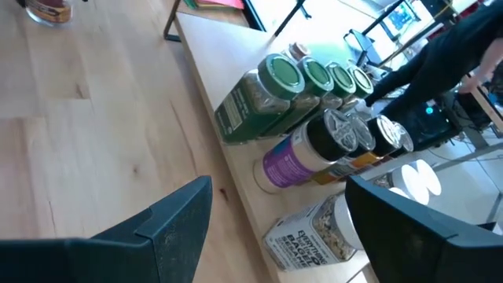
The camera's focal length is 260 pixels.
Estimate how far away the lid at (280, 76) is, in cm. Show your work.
Actual size ≈ 4.2 cm
Edge pixels: (265, 57), (295, 95)
Apparent size = √((295 − 265)² + (95 − 57)²) = 48 px
Depth = focal length × actual size / apparent size = 260 × 4.2 / 48 = 22.8 cm
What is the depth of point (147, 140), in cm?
28.9
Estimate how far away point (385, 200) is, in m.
0.080
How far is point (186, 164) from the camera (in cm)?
30.2
